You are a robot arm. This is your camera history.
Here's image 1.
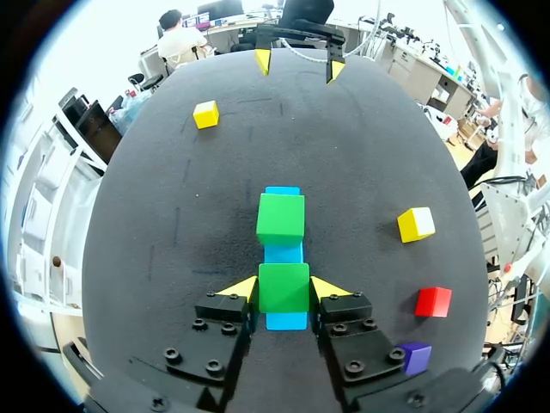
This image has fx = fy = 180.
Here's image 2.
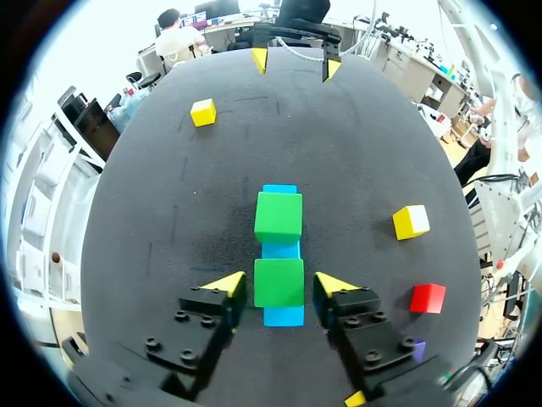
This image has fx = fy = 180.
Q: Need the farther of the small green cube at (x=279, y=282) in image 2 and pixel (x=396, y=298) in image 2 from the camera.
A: pixel (x=396, y=298) in image 2
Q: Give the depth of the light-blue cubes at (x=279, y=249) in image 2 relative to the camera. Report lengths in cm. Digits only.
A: 13.7
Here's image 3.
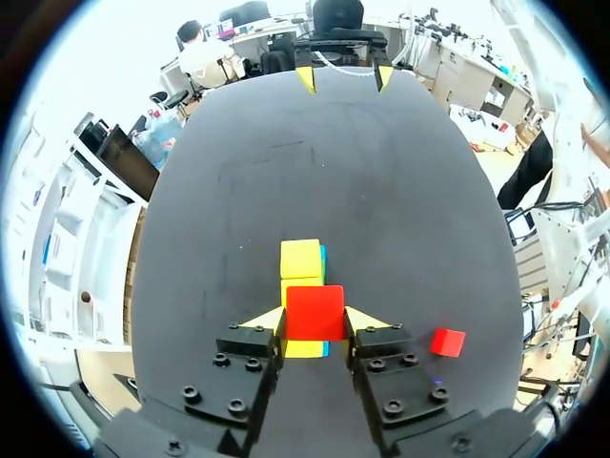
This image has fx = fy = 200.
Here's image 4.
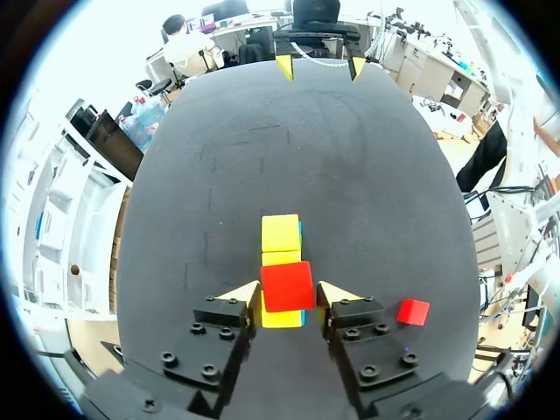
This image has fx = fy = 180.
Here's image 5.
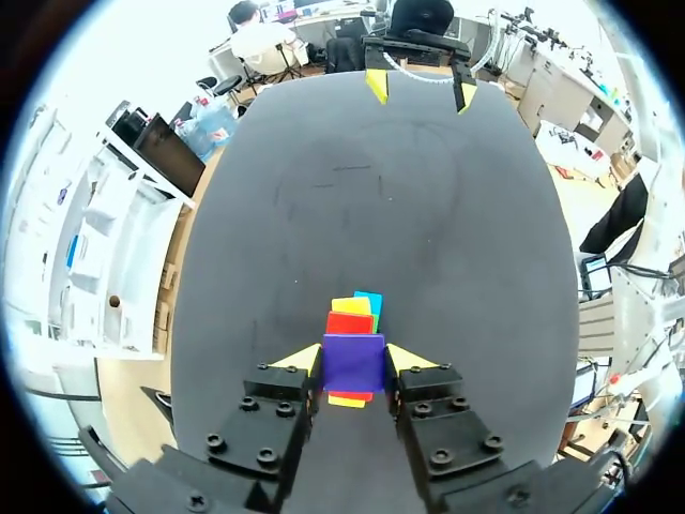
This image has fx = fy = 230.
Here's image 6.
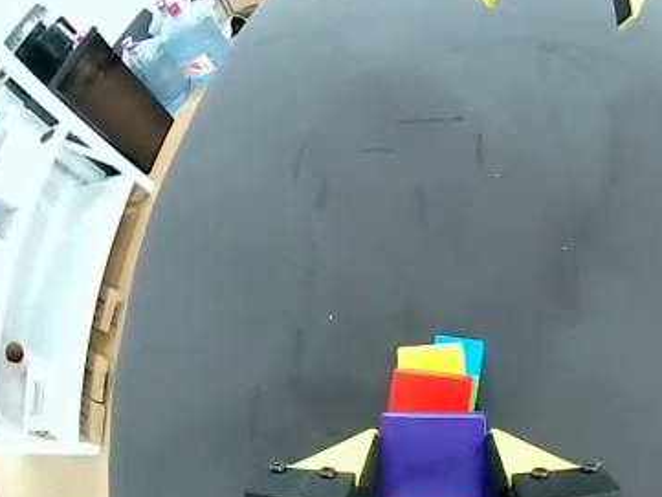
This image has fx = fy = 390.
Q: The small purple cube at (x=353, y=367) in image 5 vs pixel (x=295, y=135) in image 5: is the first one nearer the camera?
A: Yes
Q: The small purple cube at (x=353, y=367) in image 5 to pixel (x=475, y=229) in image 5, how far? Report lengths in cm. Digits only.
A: 26.5
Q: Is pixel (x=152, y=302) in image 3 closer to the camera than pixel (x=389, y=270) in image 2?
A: No
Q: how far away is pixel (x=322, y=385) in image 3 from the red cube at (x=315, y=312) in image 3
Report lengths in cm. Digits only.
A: 16.1
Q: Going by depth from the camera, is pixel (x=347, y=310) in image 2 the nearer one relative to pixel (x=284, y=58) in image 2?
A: Yes
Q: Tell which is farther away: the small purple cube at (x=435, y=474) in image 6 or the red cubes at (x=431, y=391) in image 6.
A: red cubes
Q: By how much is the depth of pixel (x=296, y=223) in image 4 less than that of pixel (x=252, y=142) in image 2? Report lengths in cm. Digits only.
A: 6.9
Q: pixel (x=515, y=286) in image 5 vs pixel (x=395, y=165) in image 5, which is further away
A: pixel (x=395, y=165) in image 5
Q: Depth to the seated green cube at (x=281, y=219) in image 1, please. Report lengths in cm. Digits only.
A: 11.7
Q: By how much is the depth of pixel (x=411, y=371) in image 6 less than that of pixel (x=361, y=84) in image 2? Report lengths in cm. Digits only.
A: 16.5
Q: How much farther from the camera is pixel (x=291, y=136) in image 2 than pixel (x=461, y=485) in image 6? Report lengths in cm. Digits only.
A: 13.9
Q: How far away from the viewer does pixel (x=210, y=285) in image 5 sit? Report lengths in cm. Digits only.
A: 30.7
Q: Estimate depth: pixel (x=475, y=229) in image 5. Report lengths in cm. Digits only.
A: 27.8
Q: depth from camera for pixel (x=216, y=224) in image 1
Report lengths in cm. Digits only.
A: 17.8
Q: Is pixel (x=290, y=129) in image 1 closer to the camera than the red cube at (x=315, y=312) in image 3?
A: No
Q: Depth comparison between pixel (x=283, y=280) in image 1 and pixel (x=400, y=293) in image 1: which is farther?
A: pixel (x=400, y=293) in image 1
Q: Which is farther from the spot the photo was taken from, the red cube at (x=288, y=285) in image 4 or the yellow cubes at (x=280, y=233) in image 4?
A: yellow cubes
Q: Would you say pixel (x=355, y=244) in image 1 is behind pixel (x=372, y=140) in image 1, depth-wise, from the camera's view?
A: No
